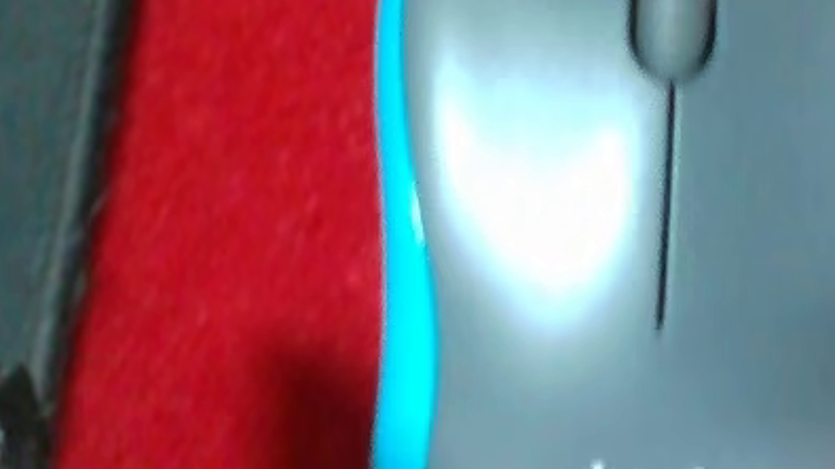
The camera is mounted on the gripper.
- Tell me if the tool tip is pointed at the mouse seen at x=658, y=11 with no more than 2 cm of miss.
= Nope
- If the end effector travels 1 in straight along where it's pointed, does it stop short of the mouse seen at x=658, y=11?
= Nope
